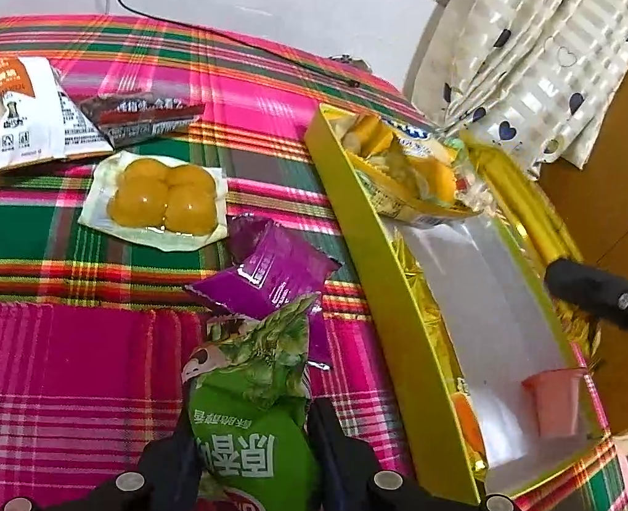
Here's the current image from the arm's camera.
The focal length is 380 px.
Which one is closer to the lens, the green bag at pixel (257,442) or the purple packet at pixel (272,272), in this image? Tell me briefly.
Should be the green bag.
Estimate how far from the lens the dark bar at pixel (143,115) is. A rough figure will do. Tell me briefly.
It's about 8 in away.
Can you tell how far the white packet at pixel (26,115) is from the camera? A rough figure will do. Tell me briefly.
I'd say 5 in.
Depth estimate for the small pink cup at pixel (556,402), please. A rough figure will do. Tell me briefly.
The depth is 7 in.
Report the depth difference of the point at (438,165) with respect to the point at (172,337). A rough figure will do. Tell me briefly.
Depth difference is 4 in.
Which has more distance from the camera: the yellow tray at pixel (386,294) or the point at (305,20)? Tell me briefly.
The point at (305,20) is farther.
